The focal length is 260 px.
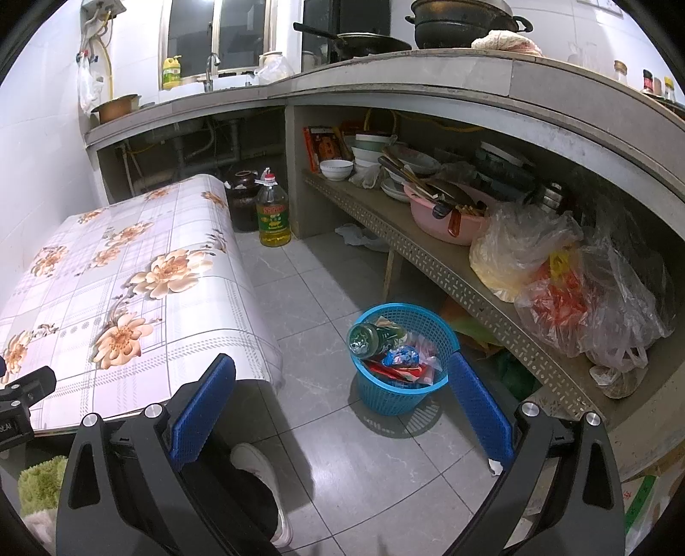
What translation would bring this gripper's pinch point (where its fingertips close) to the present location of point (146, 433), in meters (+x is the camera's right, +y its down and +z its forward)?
(-0.057, 0.007, -0.078)

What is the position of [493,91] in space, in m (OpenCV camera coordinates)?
(0.195, -0.243, 0.223)

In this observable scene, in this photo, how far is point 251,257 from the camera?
3.912 ft

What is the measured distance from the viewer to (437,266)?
55.2 centimetres

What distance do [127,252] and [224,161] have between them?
1229mm

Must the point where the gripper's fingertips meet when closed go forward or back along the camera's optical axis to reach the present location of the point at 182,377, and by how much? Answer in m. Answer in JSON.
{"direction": "forward", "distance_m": 0.060}

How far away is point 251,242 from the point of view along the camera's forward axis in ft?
4.248

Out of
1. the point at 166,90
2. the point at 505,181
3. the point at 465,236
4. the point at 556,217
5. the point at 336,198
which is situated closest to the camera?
the point at 556,217

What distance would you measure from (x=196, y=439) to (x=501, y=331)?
0.507 meters

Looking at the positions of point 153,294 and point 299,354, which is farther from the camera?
point 299,354

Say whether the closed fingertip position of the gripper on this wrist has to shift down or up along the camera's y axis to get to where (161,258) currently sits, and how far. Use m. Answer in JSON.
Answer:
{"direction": "up", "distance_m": 0.075}

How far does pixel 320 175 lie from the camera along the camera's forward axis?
1.010m

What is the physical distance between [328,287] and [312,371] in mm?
387

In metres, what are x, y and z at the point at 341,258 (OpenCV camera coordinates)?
(0.011, -0.109, 1.190)

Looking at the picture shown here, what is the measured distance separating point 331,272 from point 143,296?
2.869 feet

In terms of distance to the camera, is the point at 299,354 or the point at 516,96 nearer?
the point at 516,96

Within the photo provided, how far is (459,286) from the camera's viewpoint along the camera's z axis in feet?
1.656

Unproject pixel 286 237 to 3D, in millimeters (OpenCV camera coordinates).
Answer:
(-261, -225, 1273)

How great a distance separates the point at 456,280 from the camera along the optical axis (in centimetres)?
50.8

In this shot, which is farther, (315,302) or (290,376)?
(315,302)

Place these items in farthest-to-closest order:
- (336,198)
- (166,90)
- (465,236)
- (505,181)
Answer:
(166,90) → (336,198) → (505,181) → (465,236)

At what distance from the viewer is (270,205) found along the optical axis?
1.143 meters

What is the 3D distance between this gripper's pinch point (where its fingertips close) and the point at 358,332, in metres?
0.399

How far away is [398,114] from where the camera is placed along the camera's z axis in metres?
1.066

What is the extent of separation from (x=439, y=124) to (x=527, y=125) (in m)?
0.749

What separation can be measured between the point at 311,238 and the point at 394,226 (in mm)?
735

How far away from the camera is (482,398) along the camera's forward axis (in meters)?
0.075
